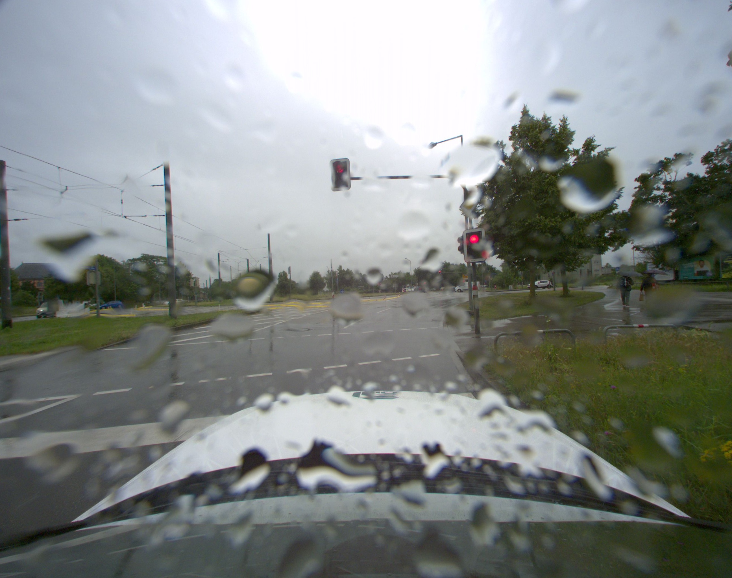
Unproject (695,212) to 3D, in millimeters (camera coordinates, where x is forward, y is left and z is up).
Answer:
(30917, -36641, 8397)

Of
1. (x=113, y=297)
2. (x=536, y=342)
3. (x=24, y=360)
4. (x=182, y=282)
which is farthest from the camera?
(x=182, y=282)

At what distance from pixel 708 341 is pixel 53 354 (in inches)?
552

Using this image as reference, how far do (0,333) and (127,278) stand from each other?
77053 millimetres

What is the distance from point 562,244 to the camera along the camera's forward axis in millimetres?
14446

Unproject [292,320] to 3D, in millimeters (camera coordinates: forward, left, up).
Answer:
(13176, 3764, -1580)

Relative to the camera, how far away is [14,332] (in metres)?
13.3

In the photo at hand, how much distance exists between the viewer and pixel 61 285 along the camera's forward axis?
5189 cm

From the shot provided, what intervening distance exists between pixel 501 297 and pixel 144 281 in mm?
82995

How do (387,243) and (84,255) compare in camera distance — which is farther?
(84,255)

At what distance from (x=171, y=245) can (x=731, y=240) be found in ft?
167

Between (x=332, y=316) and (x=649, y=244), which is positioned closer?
(x=332, y=316)

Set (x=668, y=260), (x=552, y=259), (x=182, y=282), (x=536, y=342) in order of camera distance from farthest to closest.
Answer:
(x=182, y=282)
(x=668, y=260)
(x=552, y=259)
(x=536, y=342)

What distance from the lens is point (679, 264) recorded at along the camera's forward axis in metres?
34.3

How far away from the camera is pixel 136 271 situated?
7096 centimetres

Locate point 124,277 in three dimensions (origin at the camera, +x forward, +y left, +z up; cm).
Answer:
(7241, 6515, 247)

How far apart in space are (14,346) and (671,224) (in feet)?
182

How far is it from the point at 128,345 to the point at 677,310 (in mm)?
18937

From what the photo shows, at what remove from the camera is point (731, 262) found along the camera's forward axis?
29109mm

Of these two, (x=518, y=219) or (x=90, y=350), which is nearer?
(x=90, y=350)

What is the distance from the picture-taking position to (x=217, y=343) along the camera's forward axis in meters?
7.90

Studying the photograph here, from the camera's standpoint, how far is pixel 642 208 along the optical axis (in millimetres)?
36485

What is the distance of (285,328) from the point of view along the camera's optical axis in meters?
10.3
